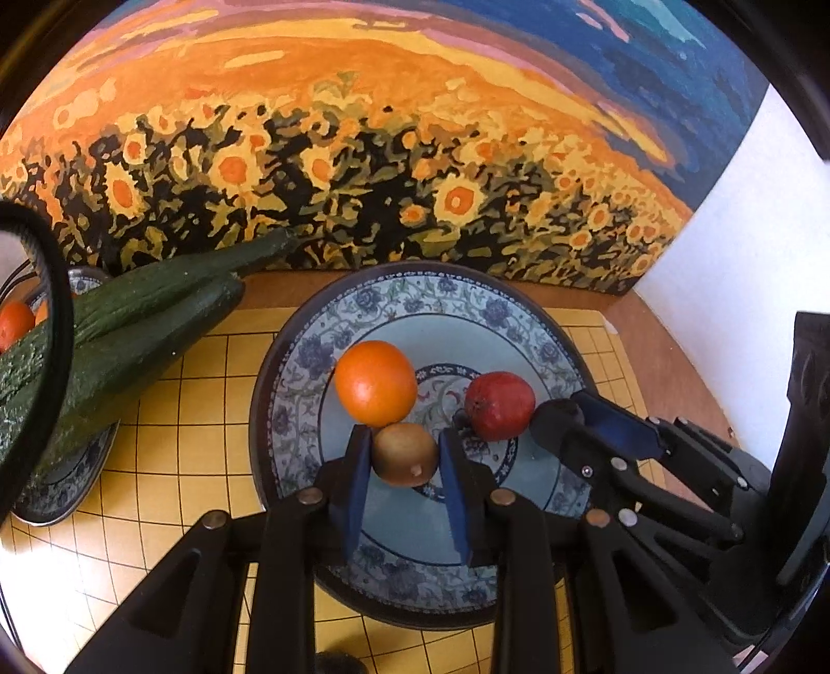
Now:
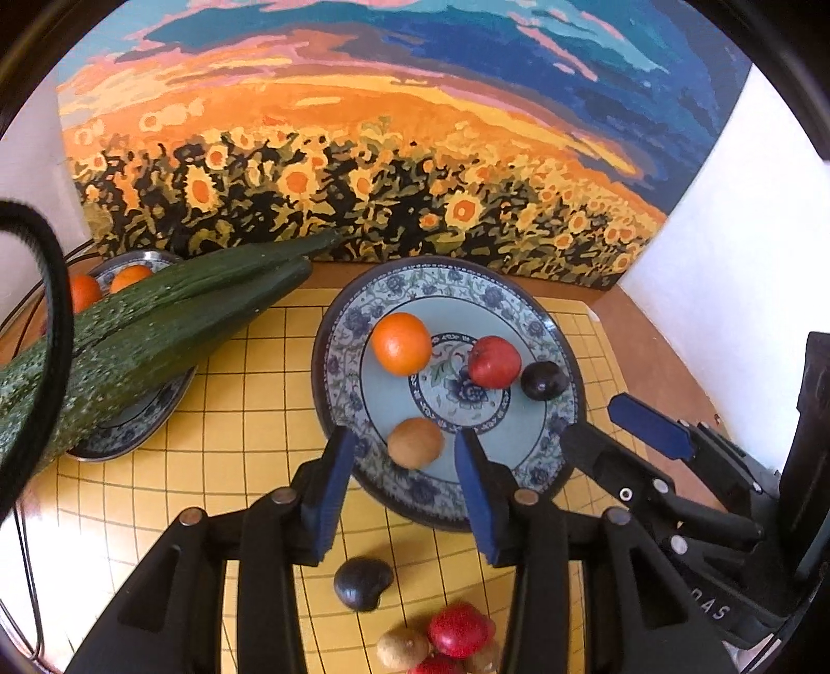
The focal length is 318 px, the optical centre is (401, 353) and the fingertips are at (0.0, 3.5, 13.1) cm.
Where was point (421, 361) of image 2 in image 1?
[401, 406]
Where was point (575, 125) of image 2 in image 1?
[602, 94]
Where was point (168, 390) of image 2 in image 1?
[96, 446]
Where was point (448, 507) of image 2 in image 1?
[436, 597]
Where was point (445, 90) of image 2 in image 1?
[431, 36]
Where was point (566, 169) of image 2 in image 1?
[590, 150]
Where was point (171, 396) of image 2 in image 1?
[98, 454]
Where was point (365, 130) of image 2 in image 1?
[319, 93]
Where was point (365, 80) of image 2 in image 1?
[318, 26]
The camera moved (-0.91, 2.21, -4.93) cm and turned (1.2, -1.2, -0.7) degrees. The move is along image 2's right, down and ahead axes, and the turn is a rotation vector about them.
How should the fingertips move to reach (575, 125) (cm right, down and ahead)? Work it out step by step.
Match in image 1: (602, 94)
Lens distortion: too large to triangulate
Depth ≈ 14.2 cm
Right of the camera ≈ 11.2 cm
Down from the camera ≈ -14.7 cm
From the fingertips = (right, down, depth) - fingertips = (11.2, -14.7, 14.2) - (0.0, 3.5, 13.1) = (11.2, -18.2, 1.1) cm
If I closed now, would that point be between the fingertips? no
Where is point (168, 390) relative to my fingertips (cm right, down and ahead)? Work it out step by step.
Match in image 1: (96, 446)
Lens distortion: too large to triangulate
Depth ≈ 13.8 cm
Right of the camera ≈ -12.6 cm
Down from the camera ≈ 2.0 cm
From the fingertips = (right, down, depth) - fingertips = (-12.6, 2.0, 13.8) - (0.0, 3.5, 13.1) = (-12.6, -1.5, 0.7) cm
If I closed now, would that point be between the fingertips? no
